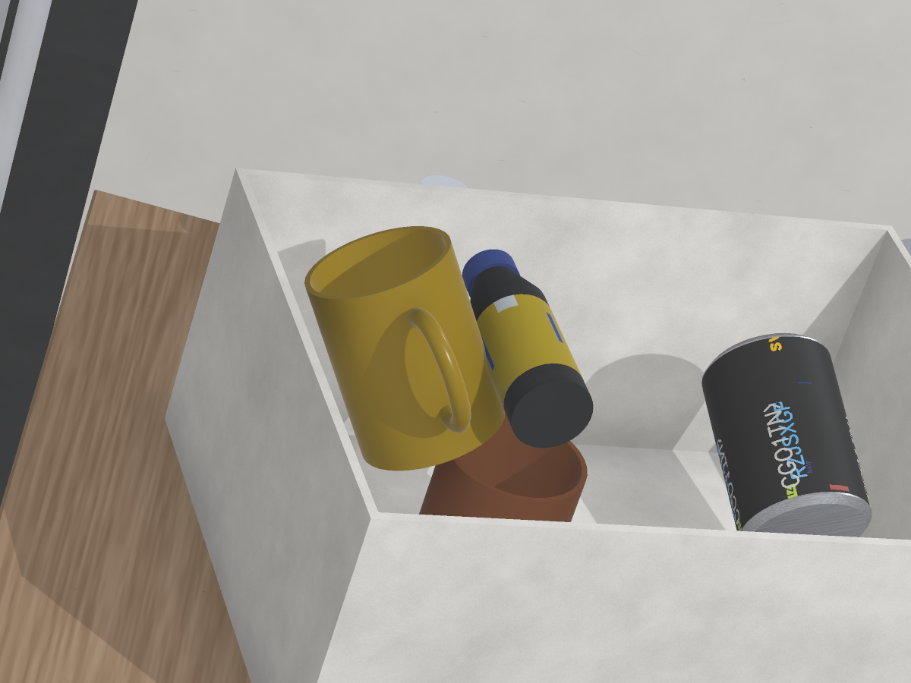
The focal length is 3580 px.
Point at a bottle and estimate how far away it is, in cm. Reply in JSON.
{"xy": [526, 354], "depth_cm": 187.5}
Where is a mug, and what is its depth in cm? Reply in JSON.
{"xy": [405, 347], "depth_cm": 185.8}
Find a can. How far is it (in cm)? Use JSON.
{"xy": [785, 439], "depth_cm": 194.6}
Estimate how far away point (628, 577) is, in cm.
176.5
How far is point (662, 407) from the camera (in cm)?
210.3
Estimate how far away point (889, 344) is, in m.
2.055
